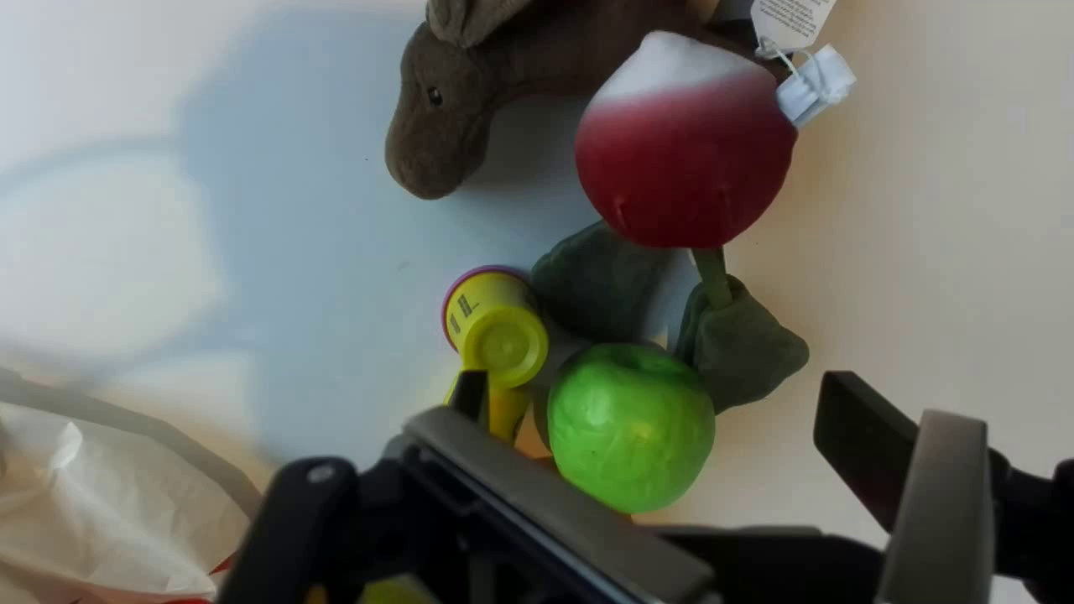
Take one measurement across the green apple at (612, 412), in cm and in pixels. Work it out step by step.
True size: about 7.3 cm
Edges: (559, 376), (700, 471)
Size in the image = sqrt((700 - 559)^2 + (471 - 376)^2) = 170 px
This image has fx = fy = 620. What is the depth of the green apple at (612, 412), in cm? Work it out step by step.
Distance = focal length * true size / size in the image = 620 * 7.3 / 170 = 26.6 cm
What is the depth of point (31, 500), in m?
0.25
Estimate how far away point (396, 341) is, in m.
0.31
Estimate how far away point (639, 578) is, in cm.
7.2
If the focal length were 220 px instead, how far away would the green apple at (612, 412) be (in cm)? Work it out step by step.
Distance = focal length * true size / size in the image = 220 * 7.3 / 170 = 9.4 cm
